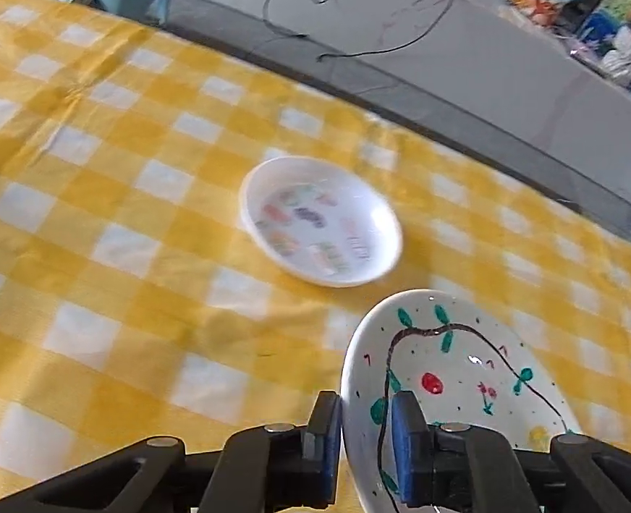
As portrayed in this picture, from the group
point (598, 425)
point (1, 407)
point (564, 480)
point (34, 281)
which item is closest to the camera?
point (564, 480)

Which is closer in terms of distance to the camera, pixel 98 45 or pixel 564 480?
pixel 564 480

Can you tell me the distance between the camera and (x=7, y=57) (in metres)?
0.31

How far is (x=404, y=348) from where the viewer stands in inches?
7.04

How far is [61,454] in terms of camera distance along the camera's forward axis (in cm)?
18.4

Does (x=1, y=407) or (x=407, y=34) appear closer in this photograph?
(x=1, y=407)

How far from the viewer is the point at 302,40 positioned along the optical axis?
1.36 m

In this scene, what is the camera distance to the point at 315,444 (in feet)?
0.34

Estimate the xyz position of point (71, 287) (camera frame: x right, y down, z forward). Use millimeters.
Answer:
(-113, 13, 232)

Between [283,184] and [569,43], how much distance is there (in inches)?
55.72

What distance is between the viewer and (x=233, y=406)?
0.23 m

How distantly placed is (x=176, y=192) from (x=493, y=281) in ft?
0.70

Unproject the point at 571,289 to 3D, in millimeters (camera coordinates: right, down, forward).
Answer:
(197, 25, 386)

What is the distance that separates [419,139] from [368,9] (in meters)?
1.01

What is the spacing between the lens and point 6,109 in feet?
0.93

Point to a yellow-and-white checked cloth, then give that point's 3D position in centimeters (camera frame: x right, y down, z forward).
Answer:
[624,301], at (26.4, 3.7, 40.9)

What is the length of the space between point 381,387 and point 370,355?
0.036ft

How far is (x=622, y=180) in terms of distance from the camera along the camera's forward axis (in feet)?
5.01

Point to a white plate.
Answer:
(322, 221)
